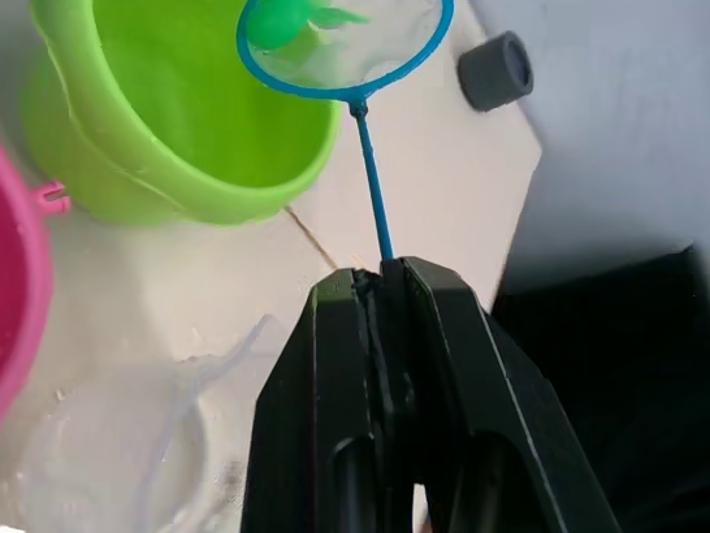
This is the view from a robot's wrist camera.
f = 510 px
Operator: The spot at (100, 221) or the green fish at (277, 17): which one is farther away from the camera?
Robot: The farther one is the spot at (100, 221).
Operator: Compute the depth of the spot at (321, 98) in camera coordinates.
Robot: Roughly 162 millimeters.
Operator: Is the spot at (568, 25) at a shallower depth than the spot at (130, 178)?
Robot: No
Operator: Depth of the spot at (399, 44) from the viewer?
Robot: About 167 millimeters from the camera.
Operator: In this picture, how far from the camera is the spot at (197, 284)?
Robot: 254 millimeters.
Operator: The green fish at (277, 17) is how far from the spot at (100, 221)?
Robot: Roughly 122 millimeters in a straight line.
